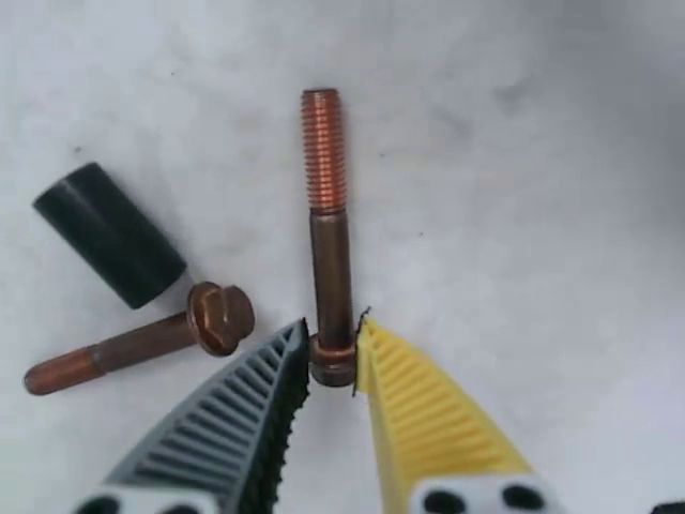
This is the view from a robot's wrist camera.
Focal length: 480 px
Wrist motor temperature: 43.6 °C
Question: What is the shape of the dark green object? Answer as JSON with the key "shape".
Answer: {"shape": "cylinder"}

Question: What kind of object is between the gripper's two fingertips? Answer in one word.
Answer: Bolt

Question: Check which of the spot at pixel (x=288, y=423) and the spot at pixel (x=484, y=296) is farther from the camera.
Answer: The spot at pixel (x=484, y=296) is further away.

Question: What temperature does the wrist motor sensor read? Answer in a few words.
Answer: 43.6 °C

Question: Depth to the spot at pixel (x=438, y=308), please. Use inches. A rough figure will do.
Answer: Depth: 6 in.

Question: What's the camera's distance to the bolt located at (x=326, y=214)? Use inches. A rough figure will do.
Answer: The bolt located at (x=326, y=214) sits about 5 in away.

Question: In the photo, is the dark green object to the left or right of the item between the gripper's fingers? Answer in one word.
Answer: Left

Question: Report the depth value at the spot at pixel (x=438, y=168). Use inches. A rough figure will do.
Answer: Roughly 5 in.

